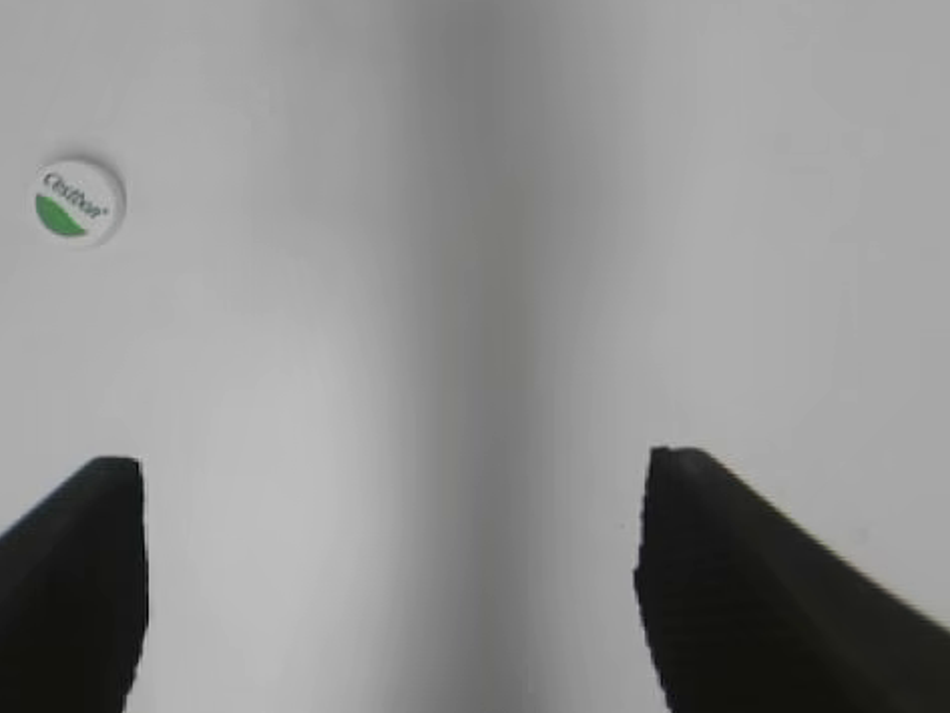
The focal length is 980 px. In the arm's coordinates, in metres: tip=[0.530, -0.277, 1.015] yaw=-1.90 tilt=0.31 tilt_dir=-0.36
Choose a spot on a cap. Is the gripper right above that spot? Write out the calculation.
Cap: pixel (77, 203)
Spot straight below the gripper: (380, 314)
Error right in the image ~ -0.107 m
Error up in the image ~ 0.040 m
Image right, in the arm's axes = (cos(yaw), sin(yaw)) = (cos(-1.90), sin(-1.90)) = (-0.323, -0.946)
Image up, in the arm's axes = (-sin(yaw), cos(yaw)) = (0.946, -0.323)
Move = error right * image right + error up * image up = -0.107 * (-0.323, -0.946) + 0.040 * (0.946, -0.323) = (0.072, 0.088) m
Goal = tip + move = (0.530, -0.277) + (0.072, 0.088) = (0.602, -0.189) m
Length of the move = sqrt(0.072**2 + 0.088**2) = 0.114 m
Lined up (within 0.02 m)? 0.114 >= 0.02, so no
